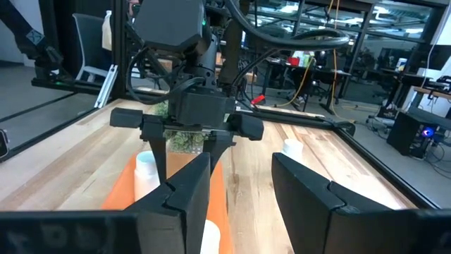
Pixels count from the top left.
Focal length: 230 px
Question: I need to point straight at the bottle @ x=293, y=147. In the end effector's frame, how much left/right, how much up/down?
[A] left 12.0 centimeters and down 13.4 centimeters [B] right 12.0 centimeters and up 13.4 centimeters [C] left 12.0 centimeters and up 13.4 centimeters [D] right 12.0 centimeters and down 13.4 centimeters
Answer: D

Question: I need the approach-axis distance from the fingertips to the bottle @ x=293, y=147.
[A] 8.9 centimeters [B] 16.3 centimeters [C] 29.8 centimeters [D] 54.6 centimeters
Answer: C

